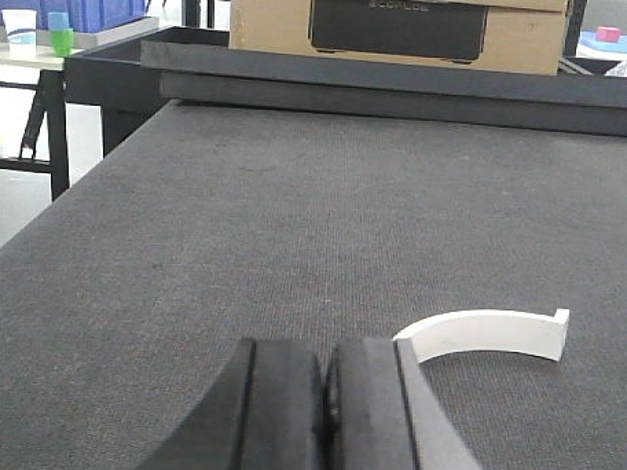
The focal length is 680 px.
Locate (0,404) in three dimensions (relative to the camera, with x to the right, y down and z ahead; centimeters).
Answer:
(-15.8, 8.5, 35.2)

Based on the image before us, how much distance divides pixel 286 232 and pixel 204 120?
0.371 meters

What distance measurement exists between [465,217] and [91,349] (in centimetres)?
35.8

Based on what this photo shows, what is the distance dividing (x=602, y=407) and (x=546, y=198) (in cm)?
33.9

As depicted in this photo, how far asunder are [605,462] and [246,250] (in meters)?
0.288

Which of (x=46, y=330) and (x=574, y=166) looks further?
(x=574, y=166)

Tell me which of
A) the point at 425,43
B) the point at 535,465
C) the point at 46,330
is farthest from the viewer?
the point at 425,43

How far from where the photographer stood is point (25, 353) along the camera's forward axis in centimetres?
39.3

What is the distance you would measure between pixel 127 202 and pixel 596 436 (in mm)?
423

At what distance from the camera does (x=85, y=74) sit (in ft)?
4.213

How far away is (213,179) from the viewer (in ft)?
2.222

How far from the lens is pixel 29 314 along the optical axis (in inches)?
16.99

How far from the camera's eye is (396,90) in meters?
0.920

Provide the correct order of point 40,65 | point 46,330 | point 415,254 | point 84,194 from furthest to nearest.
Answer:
1. point 40,65
2. point 84,194
3. point 415,254
4. point 46,330

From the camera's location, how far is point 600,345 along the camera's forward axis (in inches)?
17.33

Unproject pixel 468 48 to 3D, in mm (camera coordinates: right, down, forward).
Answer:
(212, -256, 923)

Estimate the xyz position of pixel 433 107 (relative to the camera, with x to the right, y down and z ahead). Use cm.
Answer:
(16.7, -17.7, 93.7)

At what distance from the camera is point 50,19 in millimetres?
1300

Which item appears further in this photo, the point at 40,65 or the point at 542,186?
the point at 40,65

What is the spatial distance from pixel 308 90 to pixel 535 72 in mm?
314

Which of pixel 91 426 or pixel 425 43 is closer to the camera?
pixel 91 426

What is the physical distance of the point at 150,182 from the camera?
2.169ft

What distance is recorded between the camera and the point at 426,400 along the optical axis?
90 mm
